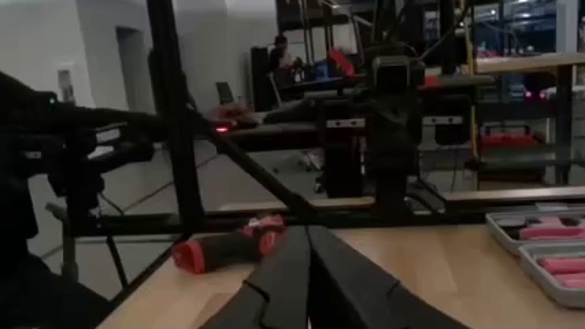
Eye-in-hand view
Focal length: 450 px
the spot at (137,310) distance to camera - 541mm.
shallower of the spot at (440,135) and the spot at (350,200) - The spot at (440,135).
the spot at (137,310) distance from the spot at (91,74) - 4426mm.
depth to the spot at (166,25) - 718mm.
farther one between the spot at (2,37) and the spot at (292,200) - The spot at (2,37).
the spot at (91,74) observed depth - 4407mm.
